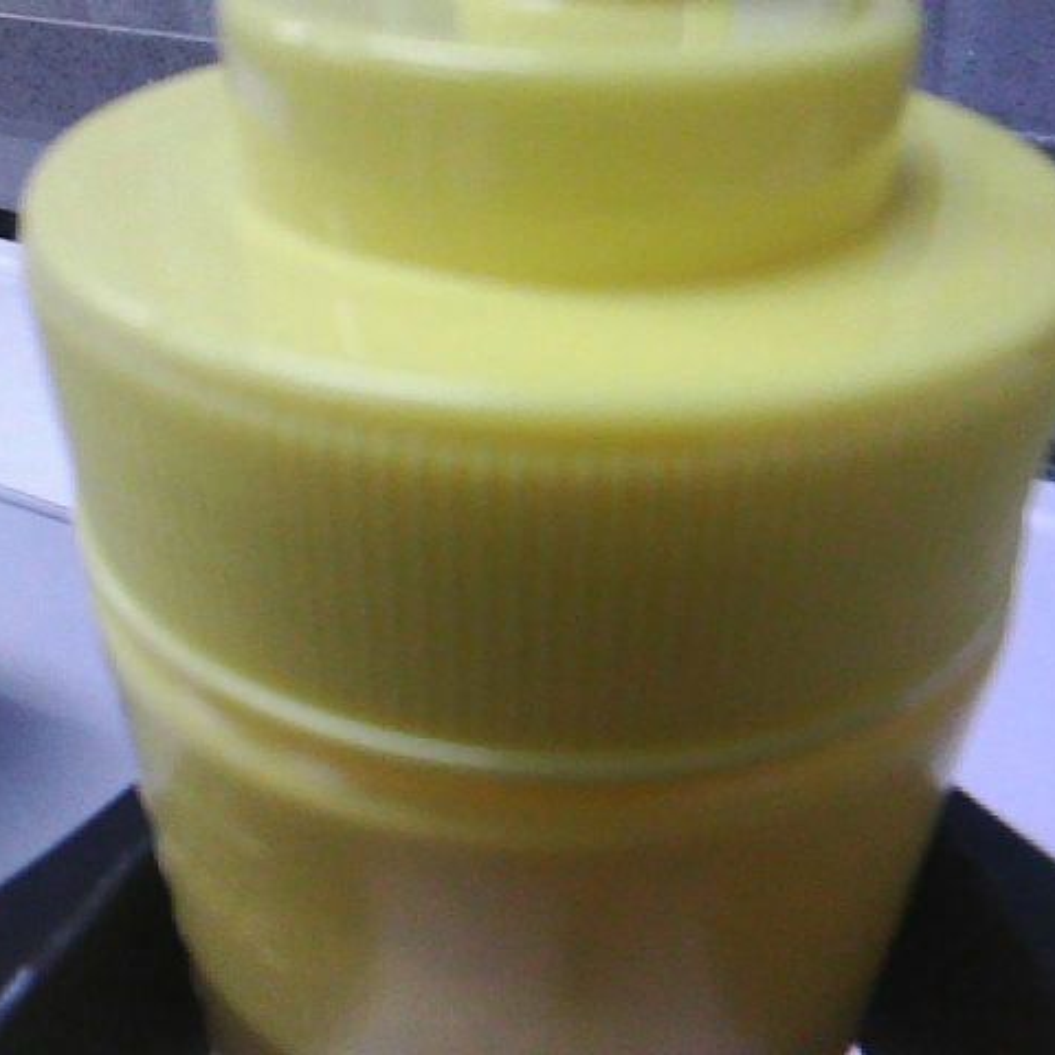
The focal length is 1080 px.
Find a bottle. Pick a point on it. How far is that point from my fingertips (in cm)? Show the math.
Where the fingertips would meet: pixel (561, 799), depth ≈ 11.7 cm
Bottle: pixel (568, 379), depth ≈ 5.4 cm
Forward = object depth - fingertip depth = 5.4 - 11.7 = -6.3 cm
Right of the fingertips ≈ -0.1 cm
Down from the fingertips ≈ -3.8 cm
Straight-line distance = √(forward² + right² + down²) = √((-6.3)² + (-0.1)² + (-3.8)²) = 7.4 cm
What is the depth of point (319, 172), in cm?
6.6
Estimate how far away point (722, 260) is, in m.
0.069
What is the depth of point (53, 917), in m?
0.068
